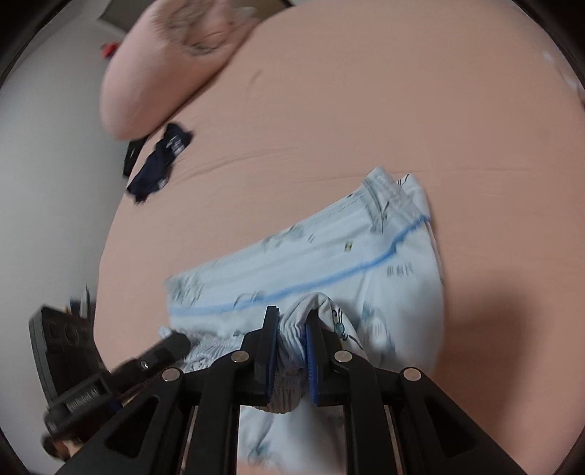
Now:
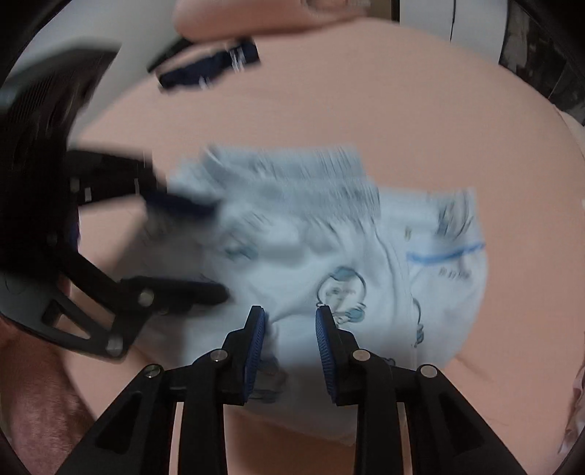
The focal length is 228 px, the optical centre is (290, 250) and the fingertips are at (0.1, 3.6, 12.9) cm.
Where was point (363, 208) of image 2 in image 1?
[300, 243]
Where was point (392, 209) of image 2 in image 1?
[326, 229]
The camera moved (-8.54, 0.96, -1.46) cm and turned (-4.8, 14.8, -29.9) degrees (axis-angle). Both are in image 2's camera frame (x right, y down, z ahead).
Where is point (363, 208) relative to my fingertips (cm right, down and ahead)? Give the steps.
In image 1: (300, 243)
Lens distortion: small
Without the rotation = (300, 243) rotated by (4.8, -14.8, 29.9) degrees = (250, 215)
Disparity in x = 250 − 363 = -113 px
Pixels from centre = 250 − 290 = -40 px
Depth = (focal length × move right − pixels from centre × move ahead) ÷ disparity = (228 × (-8.54) − (-40) × (-1.46)) ÷ (-113) = (-1947.12 − 58.4) ÷ (-113) = -2005.52 ÷ (-113) = 17.7 cm
Right of the camera ≈ 6.0 cm
Down from the camera ≈ -3.5 cm
From the fingertips = (right, down, depth) − fingertips = (6.0, -3.5, 17.7) − (0.1, 3.6, 12.9) = (5.9, -7.1, 4.8) cm
Would closing now pinch that exact spot? no
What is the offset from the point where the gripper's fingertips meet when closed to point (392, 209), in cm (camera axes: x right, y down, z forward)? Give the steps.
In image 1: (326, 229)
Lens distortion: too large to triangulate
Estimated depth ≈ 17.1 cm
Right of the camera ≈ 8.3 cm
Down from the camera ≈ -3.4 cm
From the fingertips = (right, down, depth) − fingertips = (8.3, -3.4, 17.1) − (0.1, 3.6, 12.9) = (8.2, -7.0, 4.2) cm
Would closing now pinch that exact spot? no
